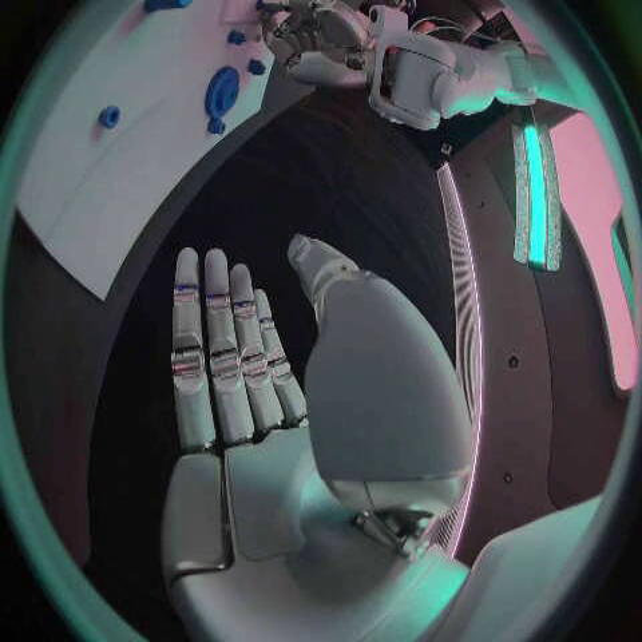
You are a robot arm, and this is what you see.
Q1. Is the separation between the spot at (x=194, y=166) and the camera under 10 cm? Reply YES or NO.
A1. NO

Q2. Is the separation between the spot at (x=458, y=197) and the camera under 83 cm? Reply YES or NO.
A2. NO

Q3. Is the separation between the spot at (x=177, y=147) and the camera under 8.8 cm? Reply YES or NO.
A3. NO

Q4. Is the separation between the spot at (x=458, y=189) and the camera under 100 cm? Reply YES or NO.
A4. NO

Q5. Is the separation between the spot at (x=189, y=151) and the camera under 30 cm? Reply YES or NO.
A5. YES

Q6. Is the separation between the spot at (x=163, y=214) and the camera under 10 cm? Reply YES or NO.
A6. NO

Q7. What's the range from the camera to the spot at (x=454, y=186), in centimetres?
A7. 173.2 cm

